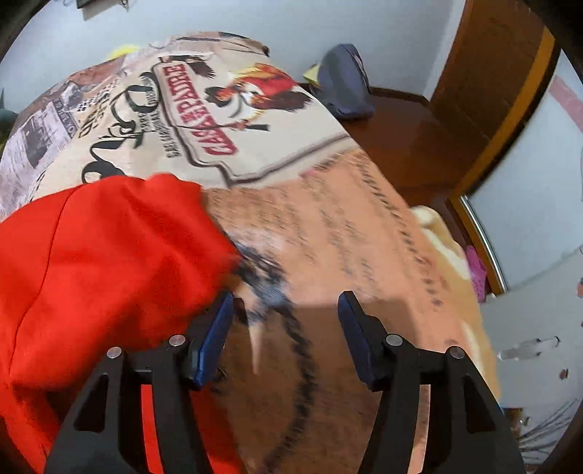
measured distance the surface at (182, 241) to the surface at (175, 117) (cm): 23.1
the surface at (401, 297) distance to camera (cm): 12.0
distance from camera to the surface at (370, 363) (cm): 6.6
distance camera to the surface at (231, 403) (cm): 10.6
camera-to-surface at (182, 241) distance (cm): 12.6
